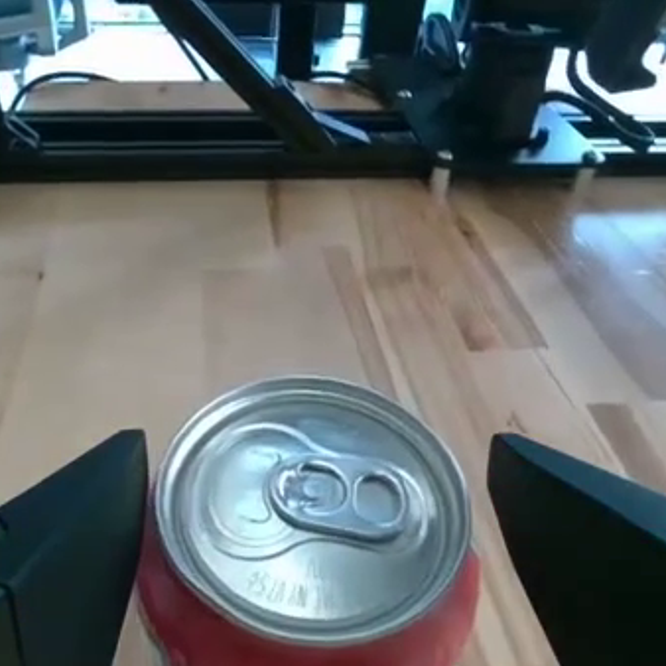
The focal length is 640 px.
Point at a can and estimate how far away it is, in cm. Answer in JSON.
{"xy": [308, 580], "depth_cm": 9.1}
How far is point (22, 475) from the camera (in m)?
0.26
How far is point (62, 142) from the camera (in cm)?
44.9
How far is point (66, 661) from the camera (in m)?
0.07
